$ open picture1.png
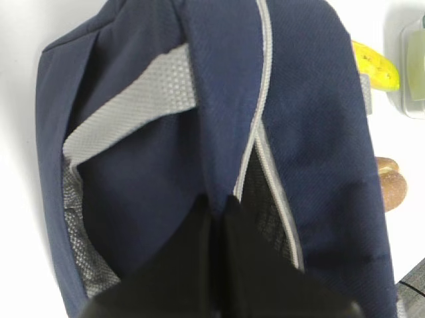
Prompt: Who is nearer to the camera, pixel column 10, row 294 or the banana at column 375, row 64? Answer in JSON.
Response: {"answer": "pixel column 10, row 294"}

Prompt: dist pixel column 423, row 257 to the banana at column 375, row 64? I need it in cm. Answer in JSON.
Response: {"answer_cm": 27.7}

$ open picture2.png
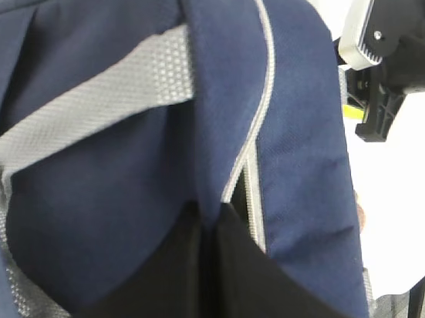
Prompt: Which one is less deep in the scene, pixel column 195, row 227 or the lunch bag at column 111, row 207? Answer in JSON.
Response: {"answer": "pixel column 195, row 227"}

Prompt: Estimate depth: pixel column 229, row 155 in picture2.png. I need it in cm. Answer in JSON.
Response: {"answer_cm": 11.7}

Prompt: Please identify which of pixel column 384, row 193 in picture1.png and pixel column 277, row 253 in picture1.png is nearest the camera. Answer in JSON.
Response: {"answer": "pixel column 277, row 253 in picture1.png"}

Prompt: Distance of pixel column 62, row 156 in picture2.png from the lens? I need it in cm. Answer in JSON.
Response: {"answer_cm": 13.7}

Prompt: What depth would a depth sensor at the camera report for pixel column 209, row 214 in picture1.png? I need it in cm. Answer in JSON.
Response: {"answer_cm": 10.2}

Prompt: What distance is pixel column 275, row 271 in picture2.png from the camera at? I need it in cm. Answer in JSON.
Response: {"answer_cm": 8.0}

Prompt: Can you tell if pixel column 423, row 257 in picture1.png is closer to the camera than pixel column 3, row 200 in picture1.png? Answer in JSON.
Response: {"answer": false}

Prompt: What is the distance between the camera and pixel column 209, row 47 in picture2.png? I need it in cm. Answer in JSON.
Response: {"answer_cm": 11.1}

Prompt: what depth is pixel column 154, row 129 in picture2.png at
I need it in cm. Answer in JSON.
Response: {"answer_cm": 12.6}

